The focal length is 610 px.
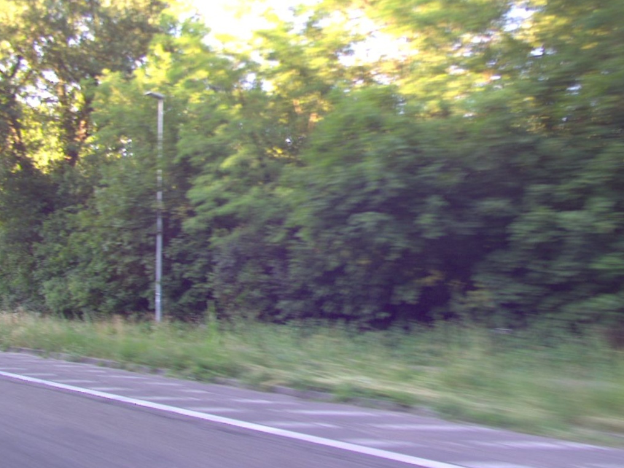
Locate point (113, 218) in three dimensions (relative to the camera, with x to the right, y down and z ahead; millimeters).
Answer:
(-7805, -578, 24308)

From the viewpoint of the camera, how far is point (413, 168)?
1438cm

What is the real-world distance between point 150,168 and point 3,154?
1424cm

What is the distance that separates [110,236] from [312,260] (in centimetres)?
1052

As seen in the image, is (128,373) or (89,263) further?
(89,263)

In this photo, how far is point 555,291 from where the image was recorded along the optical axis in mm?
13083

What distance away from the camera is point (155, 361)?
45.0 feet

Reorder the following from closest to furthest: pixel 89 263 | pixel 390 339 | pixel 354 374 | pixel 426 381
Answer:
pixel 426 381 < pixel 354 374 < pixel 390 339 < pixel 89 263

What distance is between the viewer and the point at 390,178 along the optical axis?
13825 mm

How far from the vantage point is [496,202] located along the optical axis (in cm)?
1260

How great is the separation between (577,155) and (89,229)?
951 inches

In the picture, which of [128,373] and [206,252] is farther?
[206,252]

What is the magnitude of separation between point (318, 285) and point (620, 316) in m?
7.99

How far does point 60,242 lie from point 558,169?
23885 millimetres

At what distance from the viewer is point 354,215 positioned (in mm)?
13932

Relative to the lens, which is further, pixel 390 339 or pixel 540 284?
pixel 390 339

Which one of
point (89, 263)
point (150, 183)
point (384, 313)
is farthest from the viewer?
point (89, 263)

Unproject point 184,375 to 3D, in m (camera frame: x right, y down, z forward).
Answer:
(-2.65, 2.87, 12.63)

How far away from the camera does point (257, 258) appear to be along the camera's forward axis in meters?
20.4

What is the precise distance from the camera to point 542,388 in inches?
328

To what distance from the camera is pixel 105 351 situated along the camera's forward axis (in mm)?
15516

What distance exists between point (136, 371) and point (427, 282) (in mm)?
7237

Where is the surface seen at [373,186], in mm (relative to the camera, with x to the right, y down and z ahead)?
(1379, -1032, 13964)
